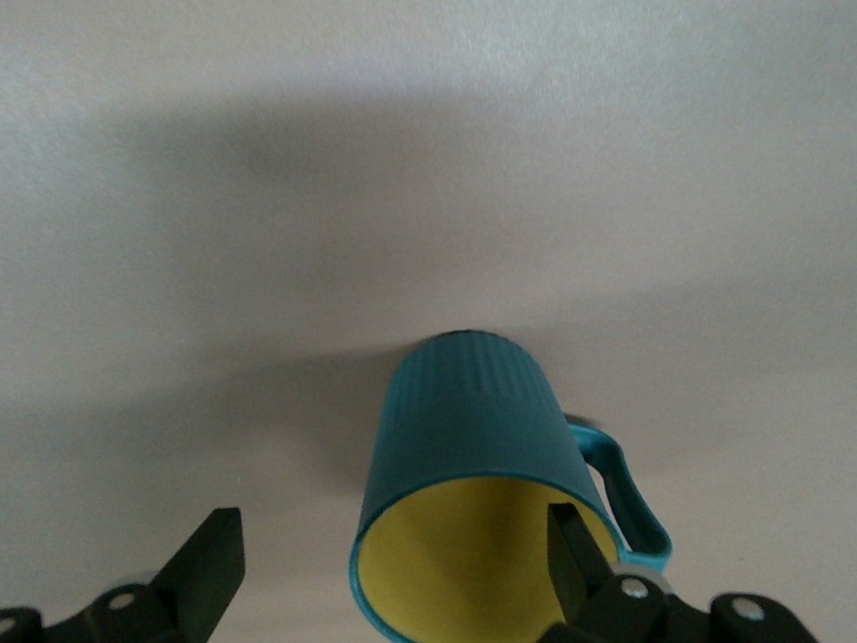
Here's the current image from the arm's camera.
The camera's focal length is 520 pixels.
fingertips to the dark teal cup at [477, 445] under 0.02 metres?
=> no
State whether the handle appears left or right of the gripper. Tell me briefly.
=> Going by the photo, right.
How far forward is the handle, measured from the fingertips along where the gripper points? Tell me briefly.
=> 0.022 metres from the fingertips.
